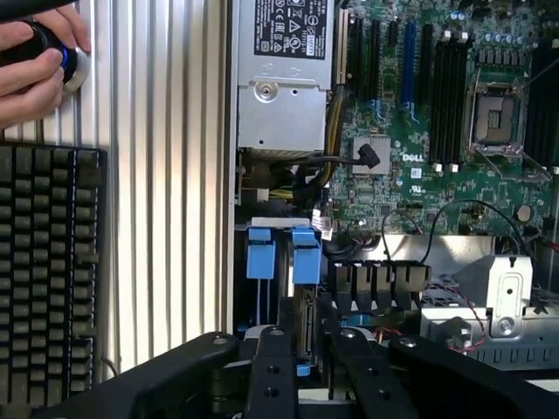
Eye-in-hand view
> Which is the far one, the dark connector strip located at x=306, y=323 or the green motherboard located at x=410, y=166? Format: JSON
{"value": "green motherboard"}
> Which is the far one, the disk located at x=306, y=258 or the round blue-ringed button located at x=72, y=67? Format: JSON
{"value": "round blue-ringed button"}
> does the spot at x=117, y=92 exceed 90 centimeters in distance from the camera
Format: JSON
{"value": false}
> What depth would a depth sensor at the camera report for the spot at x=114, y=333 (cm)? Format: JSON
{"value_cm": 42.0}
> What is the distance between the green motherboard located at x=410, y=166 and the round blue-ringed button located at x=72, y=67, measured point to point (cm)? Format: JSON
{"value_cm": 39.7}
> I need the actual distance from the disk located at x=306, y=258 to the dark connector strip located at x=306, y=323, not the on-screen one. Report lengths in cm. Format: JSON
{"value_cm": 5.5}
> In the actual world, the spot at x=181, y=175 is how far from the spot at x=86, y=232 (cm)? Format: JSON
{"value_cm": 12.0}
